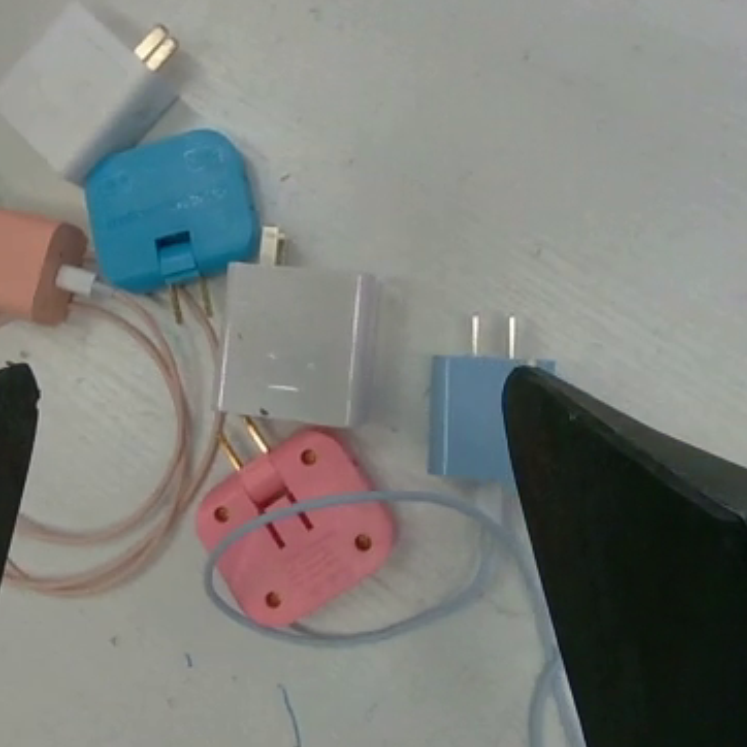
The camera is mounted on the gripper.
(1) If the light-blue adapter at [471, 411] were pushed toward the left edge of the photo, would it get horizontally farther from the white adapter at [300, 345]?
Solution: no
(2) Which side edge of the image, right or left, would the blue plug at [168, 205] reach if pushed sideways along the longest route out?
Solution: right
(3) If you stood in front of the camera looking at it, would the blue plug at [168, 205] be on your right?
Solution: yes
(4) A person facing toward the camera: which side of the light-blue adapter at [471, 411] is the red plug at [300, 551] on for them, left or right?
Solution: right
